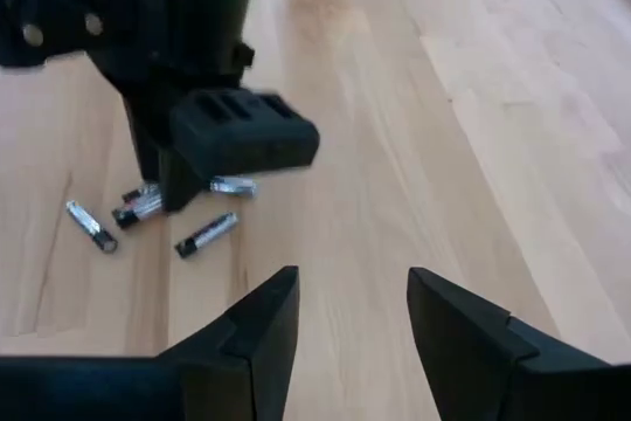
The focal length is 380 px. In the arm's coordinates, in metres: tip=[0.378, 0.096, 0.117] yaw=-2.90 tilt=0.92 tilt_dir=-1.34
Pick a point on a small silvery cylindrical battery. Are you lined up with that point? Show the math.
Small silvery cylindrical battery: at (101, 235)
Going straight down, the gripper lands at: (334, 362)
Error right in the picture: about -0.146 m
Error up in the picture: about 0.070 m
Picture right, in the arm's axes = (cos(yaw), sin(yaw)) = (cos(-2.90), sin(-2.90)) = (-0.971, -0.239)
Picture up, in the arm's axes = (-sin(yaw), cos(yaw)) = (0.239, -0.971)
Move = error right * picture right + error up * picture up = -0.146 * (-0.971, -0.239) + 0.070 * (0.239, -0.971) = (0.158, -0.033) m
Target = tip + move = (0.378, 0.096) + (0.158, -0.033) = (0.536, 0.063) m
Length of the move = sqrt(0.158^2 + (-0.033)^2) = 0.161 m
Lined up (within 0.02 m)? 0.161 >= 0.02, so no
